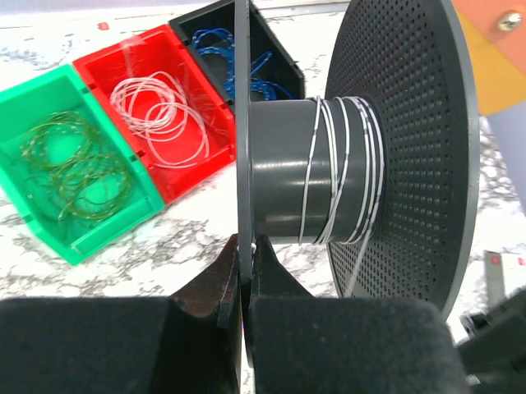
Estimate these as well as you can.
Q1. How much farther forward along the tool axis is the black bin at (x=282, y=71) than the fingertips?
A) 0.096m
B) 0.183m
C) 0.657m
D) 0.346m
A1. D

